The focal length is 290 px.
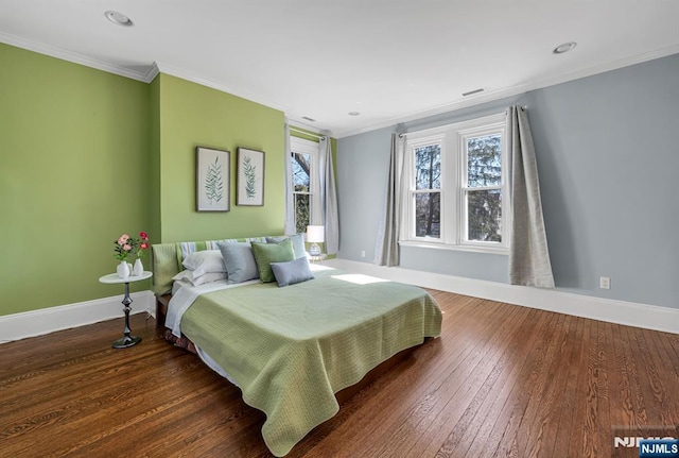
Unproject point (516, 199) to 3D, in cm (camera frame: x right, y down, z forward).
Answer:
(220, -37, 357)

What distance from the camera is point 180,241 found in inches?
131

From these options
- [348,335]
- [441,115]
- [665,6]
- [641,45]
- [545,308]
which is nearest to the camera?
[348,335]

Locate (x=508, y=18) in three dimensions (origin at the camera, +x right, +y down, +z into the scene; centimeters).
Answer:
(138, -171, 234)

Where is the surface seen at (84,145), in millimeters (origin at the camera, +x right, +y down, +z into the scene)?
(-2683, -881, 3020)

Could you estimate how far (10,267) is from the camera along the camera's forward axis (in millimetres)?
2672

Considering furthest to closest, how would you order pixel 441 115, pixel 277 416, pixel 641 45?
pixel 441 115 → pixel 641 45 → pixel 277 416

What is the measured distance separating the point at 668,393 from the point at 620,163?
229cm

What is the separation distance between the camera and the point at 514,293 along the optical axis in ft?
12.4

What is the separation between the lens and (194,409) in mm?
1757

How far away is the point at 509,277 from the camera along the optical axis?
3.68 meters

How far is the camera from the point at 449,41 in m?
2.65

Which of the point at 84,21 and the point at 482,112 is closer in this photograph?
the point at 84,21

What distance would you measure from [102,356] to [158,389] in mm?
852

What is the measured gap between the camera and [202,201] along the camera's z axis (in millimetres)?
3445

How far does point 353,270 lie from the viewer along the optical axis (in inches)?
217

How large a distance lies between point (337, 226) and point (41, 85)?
13.9 feet

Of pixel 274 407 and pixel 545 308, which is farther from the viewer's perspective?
pixel 545 308

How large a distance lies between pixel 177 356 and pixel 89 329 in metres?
1.26

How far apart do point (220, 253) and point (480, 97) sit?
12.7 ft

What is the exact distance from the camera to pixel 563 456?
1.42 m

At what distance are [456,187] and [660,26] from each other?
2340mm

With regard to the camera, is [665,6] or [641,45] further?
[641,45]
